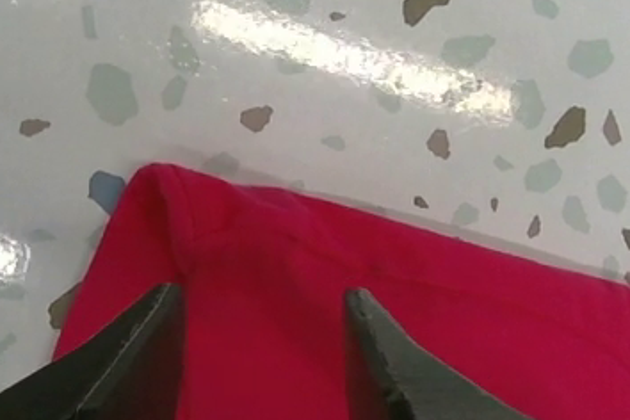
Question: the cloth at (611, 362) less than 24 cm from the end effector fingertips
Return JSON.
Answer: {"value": true}

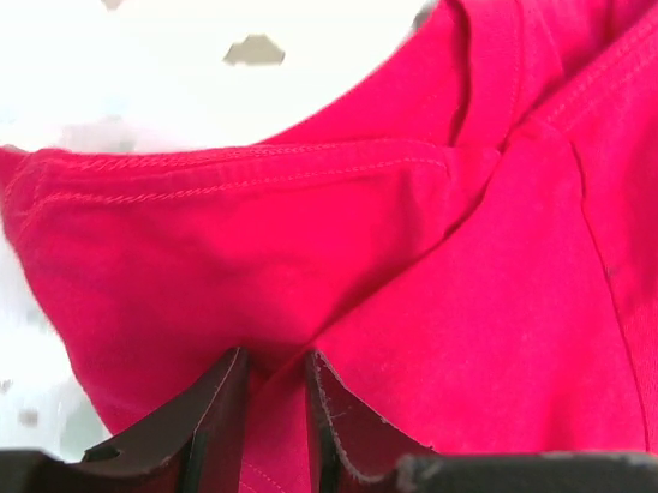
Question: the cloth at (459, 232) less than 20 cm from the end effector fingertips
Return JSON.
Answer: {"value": true}

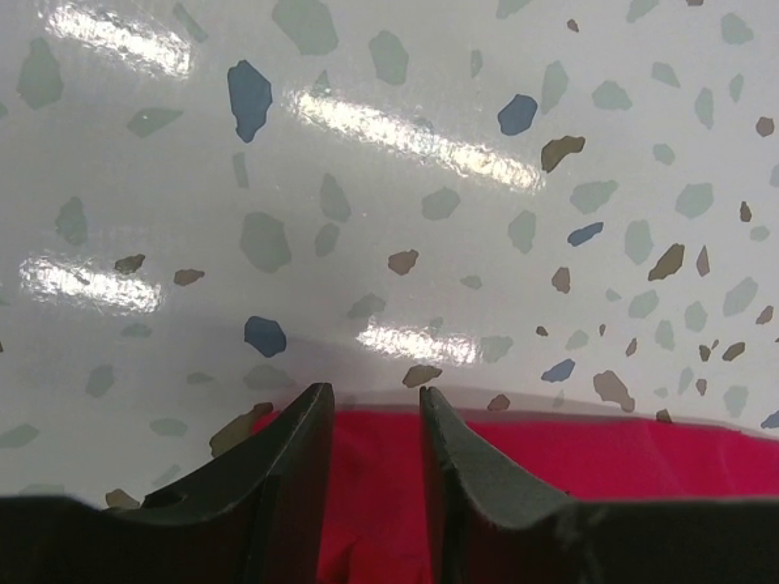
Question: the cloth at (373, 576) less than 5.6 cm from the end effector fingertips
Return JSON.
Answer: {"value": false}

